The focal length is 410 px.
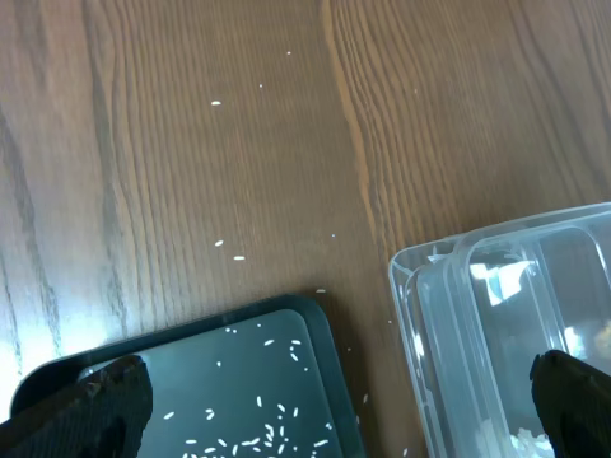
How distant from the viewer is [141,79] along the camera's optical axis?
334 millimetres

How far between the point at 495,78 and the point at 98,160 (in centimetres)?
35.3

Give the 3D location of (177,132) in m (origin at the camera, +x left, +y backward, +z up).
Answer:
(0.099, -0.329, 0.075)

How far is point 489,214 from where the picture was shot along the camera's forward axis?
35.2 centimetres

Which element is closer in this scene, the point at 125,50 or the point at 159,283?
the point at 159,283

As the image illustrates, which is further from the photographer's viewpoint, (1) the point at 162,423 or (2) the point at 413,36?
(2) the point at 413,36

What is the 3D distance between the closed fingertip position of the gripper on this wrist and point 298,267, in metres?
0.226

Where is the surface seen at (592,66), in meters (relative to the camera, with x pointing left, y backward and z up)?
(-0.296, -0.401, 0.168)

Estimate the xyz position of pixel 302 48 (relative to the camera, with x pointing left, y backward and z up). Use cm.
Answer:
(0.2, -35.9, 15.6)

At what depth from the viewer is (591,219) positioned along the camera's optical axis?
0.800ft

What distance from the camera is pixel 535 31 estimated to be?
0.399 meters

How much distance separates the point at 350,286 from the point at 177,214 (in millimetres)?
142

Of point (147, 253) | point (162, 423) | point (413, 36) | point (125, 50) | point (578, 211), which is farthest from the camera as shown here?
point (413, 36)

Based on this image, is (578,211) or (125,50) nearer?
(578,211)

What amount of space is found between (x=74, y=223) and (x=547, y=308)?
38.1cm

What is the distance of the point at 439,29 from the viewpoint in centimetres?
38.3

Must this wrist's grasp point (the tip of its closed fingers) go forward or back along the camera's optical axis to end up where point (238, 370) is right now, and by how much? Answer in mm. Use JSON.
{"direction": "forward", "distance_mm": 203}

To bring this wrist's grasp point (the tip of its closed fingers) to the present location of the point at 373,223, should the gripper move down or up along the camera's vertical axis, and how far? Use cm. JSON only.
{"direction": "up", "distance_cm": 3.9}

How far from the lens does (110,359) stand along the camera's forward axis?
288mm

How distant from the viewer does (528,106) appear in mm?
380

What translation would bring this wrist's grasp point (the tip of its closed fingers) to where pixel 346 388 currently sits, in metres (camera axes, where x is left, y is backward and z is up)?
(-0.024, -0.210, -0.085)

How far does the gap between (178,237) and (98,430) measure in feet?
0.798

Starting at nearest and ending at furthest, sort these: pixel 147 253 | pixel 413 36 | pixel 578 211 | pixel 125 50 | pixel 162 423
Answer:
pixel 578 211 → pixel 162 423 → pixel 147 253 → pixel 125 50 → pixel 413 36

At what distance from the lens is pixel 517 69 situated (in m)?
0.387

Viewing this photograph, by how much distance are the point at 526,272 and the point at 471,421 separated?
5.17 inches

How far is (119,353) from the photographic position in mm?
289

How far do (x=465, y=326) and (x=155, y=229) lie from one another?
224 millimetres
